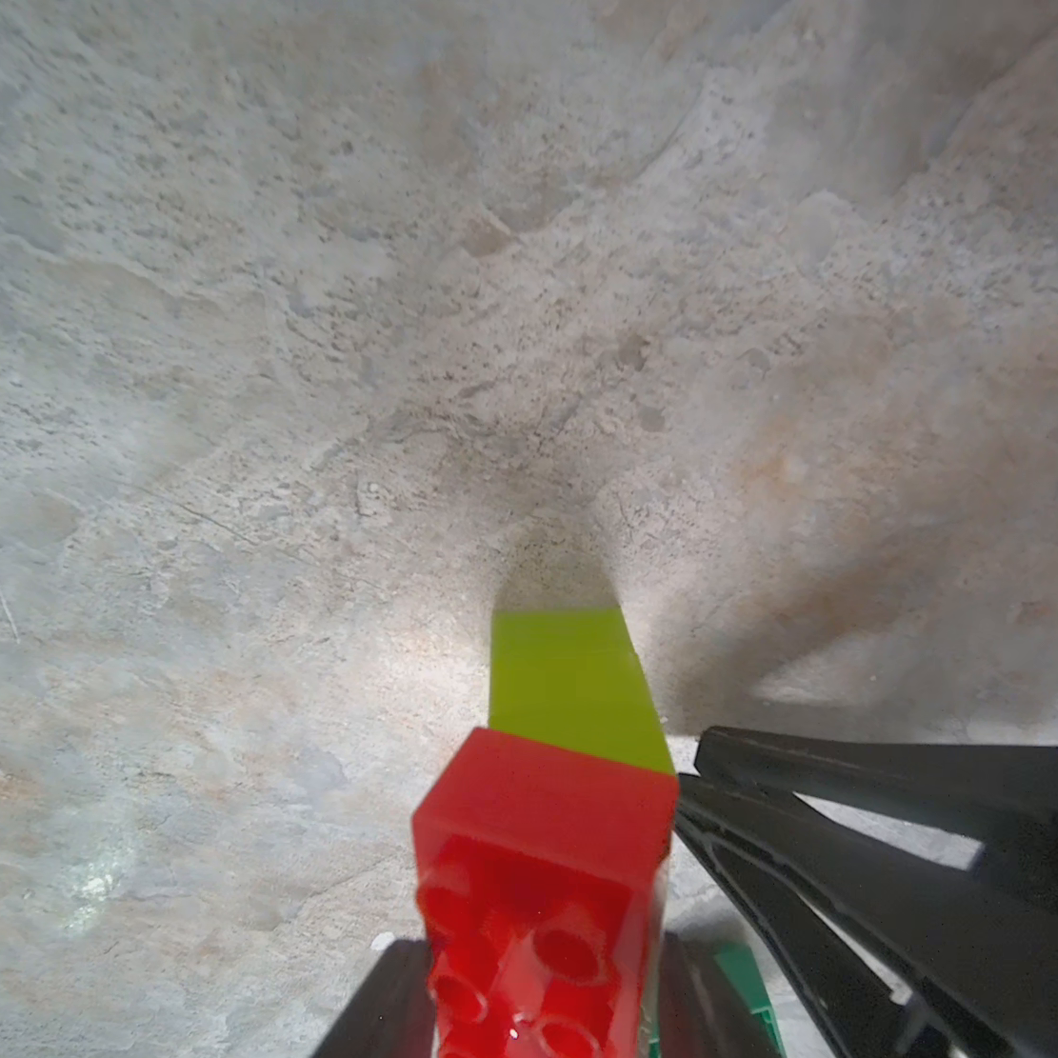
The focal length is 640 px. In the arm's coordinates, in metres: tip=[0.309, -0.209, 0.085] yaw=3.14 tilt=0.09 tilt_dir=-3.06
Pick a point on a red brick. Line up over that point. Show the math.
Red brick: pixel (543, 891)
Where the gripper would land: (552, 962)
Offset right in the image ≈ -0.002 m
Offset up in the image ≈ 0.023 m
Image right, in the arm's axes = (cos(yaw), sin(yaw)) = (cos(3.14), sin(3.14)) = (-1.000, 0.002)
Image up, in the arm's axes = (-sin(yaw), cos(yaw)) = (-0.002, -1.000)
Move = offset right · image right + offset up · image up = -0.002 · (-1.000, 0.002) + 0.023 · (-0.002, -1.000) = (0.002, -0.023) m
New position = tip + move = (0.309, -0.209) + (0.002, -0.023) = (0.311, -0.232) m
Distance to move = √(0.002² + (-0.023)²) = 0.023 m
Lined up before the move (within 0.02 m)? 0.023 ≥ 0.02, so no
